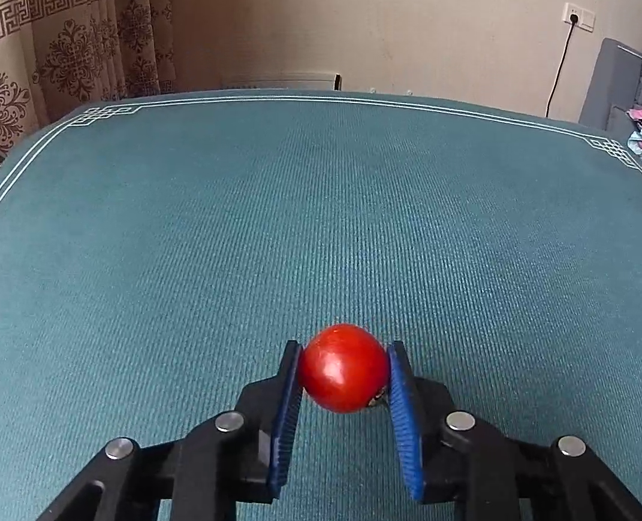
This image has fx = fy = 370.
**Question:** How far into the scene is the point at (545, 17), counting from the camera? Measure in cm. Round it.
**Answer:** Depth: 102cm.

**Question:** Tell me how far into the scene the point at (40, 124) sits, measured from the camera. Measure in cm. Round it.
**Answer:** Its depth is about 41cm.

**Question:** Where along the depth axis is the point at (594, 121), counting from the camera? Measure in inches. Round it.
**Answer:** Estimated at 48in.

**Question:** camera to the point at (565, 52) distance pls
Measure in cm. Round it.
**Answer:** It's about 111cm away.

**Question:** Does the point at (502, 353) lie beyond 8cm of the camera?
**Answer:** yes

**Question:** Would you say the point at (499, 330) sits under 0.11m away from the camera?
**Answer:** no

